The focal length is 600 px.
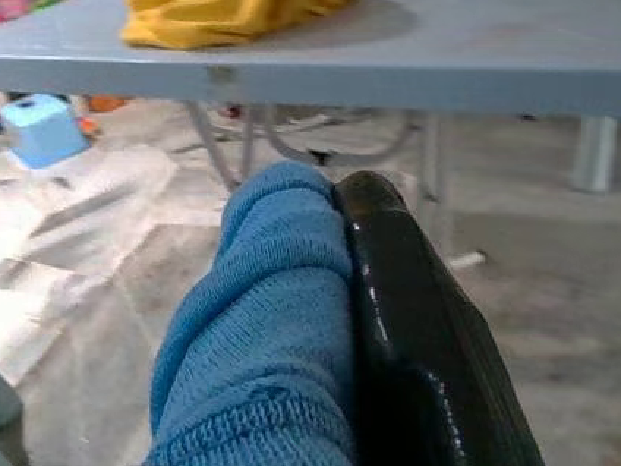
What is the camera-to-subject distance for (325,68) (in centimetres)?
51.2

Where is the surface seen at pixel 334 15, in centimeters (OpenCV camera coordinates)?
(2.6, -23.4, 62.9)

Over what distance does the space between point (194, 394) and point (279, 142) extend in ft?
3.296

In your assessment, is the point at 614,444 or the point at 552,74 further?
the point at 614,444

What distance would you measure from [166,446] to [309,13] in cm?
61.2

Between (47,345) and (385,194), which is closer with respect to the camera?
(385,194)

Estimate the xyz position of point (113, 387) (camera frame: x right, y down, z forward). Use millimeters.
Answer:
(-386, 301, 1167)

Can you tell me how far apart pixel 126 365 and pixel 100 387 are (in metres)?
0.066

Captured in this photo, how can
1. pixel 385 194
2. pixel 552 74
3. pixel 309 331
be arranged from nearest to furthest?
pixel 309 331, pixel 385 194, pixel 552 74

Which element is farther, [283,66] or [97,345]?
[97,345]

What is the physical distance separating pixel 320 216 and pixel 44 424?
3.927 ft

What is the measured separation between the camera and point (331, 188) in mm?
97

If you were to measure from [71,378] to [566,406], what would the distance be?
923mm

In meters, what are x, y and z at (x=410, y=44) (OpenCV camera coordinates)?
(0.090, -0.169, 0.530)

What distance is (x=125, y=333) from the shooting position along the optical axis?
50.56 inches

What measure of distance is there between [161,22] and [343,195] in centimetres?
53.5

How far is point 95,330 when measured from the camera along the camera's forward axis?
4.270 ft

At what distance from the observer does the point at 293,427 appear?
72mm

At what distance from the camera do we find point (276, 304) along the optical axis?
6.8 centimetres

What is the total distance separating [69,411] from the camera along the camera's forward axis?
1.129 metres

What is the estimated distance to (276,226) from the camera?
0.253ft

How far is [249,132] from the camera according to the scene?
1046mm

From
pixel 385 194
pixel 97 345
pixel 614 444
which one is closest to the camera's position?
pixel 385 194
